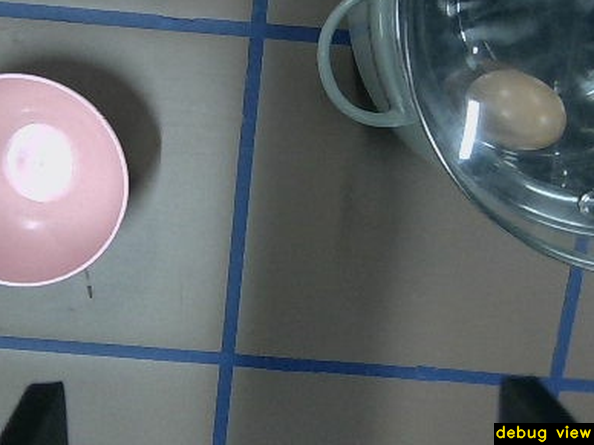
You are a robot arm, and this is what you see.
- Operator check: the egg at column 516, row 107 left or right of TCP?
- Right.
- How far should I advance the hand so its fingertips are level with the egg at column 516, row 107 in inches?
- 9.7 in.
